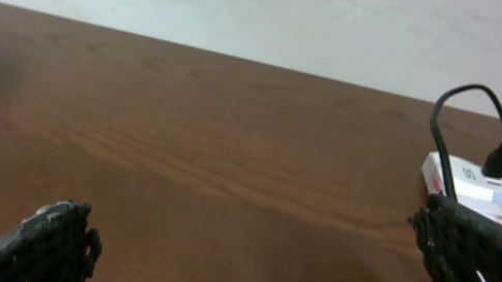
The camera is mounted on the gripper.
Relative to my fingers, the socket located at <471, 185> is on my right.
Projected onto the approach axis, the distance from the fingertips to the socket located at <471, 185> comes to 183 millimeters.
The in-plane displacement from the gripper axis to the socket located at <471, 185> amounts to 211 millimeters to the right and 124 millimeters down.
